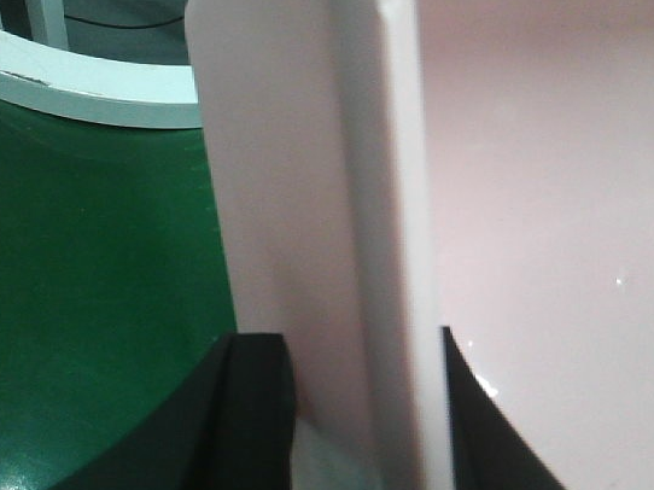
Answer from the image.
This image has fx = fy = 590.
Tell which is farther away: the spot at pixel (x=123, y=355) or the spot at pixel (x=537, y=260).
=> The spot at pixel (x=123, y=355).
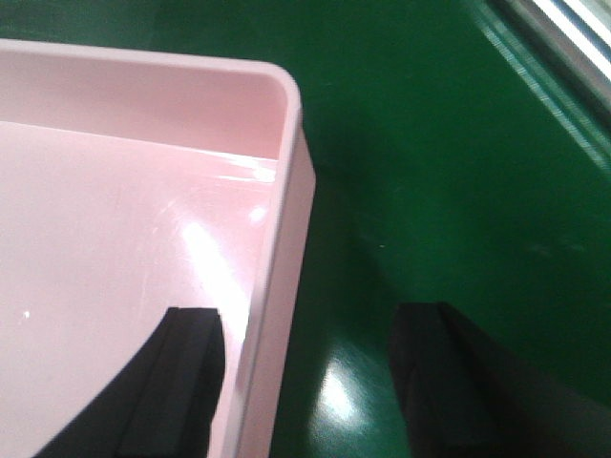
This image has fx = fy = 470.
Tell which is farther away: the spot at pixel (x=219, y=103) or the spot at pixel (x=136, y=278).
=> The spot at pixel (x=136, y=278).
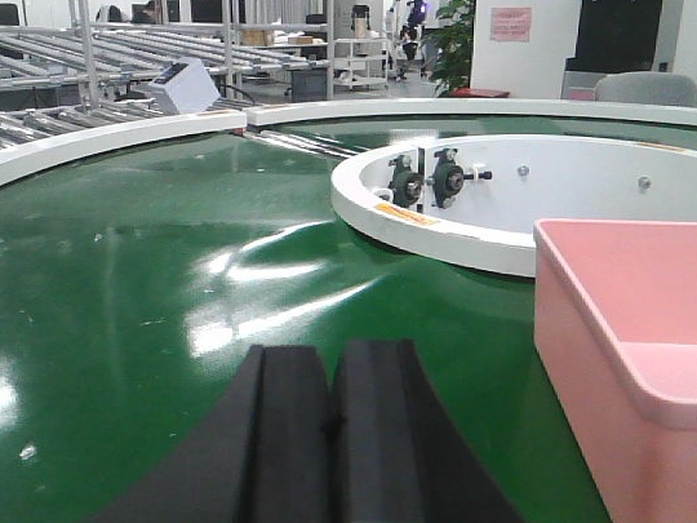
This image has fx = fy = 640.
Tell which is farther away: the spot at pixel (x=282, y=424) or the spot at pixel (x=439, y=333).
=> The spot at pixel (x=439, y=333).
